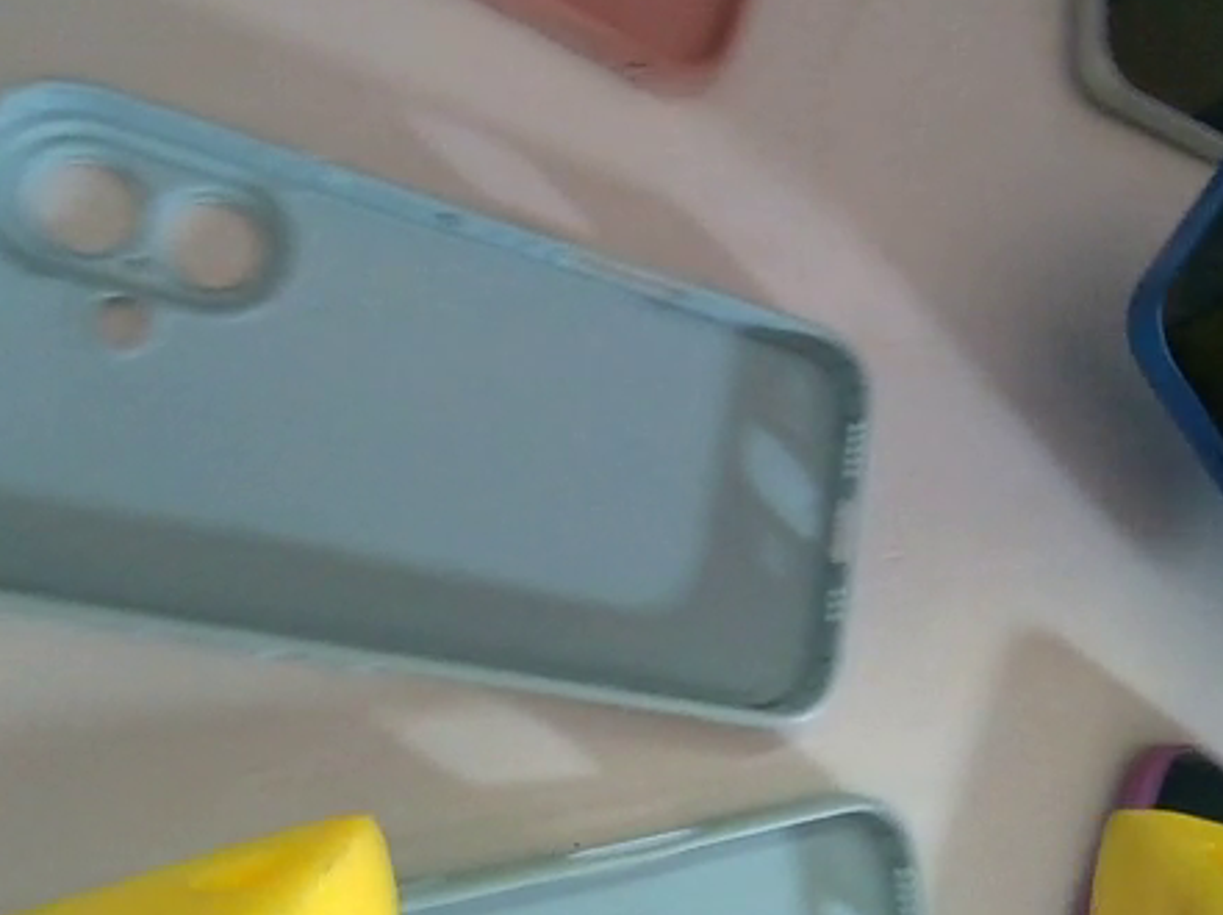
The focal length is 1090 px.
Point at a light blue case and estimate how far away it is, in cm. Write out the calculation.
Pixel: (364, 411)
Edges: (329, 645), (410, 192)
Size in the image = sqrt((410 - 329)^2 + (645 - 192)^2) = 460 px
Real size: about 7.5 cm
Depth = focal length * real size / size in the image = 1090 * 7.5 / 460 = 17.8 cm
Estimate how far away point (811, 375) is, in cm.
21.4
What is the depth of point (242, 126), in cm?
17.4
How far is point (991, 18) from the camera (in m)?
0.254
